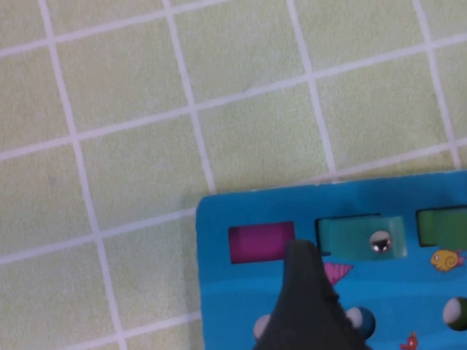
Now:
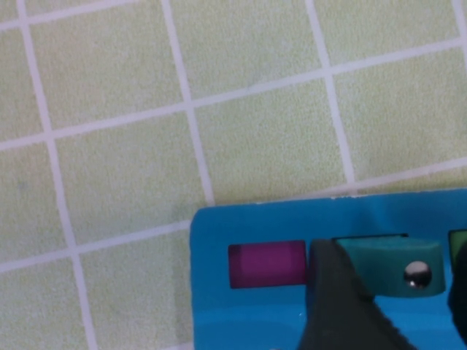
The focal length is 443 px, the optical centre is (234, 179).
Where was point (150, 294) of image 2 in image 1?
[163, 270]
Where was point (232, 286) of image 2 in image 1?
[232, 262]
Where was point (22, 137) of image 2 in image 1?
[51, 140]
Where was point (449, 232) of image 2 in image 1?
[417, 211]
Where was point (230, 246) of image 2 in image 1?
[229, 228]
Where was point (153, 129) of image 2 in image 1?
[162, 130]
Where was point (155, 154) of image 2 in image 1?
[165, 151]
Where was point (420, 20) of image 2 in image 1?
[390, 29]
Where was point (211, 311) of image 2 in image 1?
[216, 283]
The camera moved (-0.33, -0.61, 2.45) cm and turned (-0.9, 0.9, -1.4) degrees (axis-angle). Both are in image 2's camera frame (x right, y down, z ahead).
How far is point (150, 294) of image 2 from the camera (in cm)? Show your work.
Match in image 1: (163, 270)
Lens distortion: small
With the camera's turn undone = (163, 270) rotated by (0.9, -0.9, 1.4) degrees = (154, 261)
Disparity in y = 261 - 294 = -33 px
Pixels from centre = 261 - 179 = 82 px
Depth = (focal length * move down - pixels from centre * move ahead) / disparity = (443 * (-0.61) - 82 * 2.45) / (-33) = (-270.23 - 200.9) / (-33) = -471.13 / (-33) = 14.3 cm
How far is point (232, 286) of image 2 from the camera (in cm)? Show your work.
Match in image 1: (232, 262)
Lens distortion: small
With the camera's turn undone = (232, 262) rotated by (0.9, -0.9, 1.4) degrees = (223, 255)
Disparity in y = 255 - 286 = -31 px
Pixels from centre = 255 - 179 = 76 px
Depth = (focal length * move down - pixels from centre * move ahead) / disparity = (443 * (-0.61) - 76 * 2.45) / (-31) = (-270.23 - 186.2) / (-31) = -456.43 / (-31) = 14.7 cm
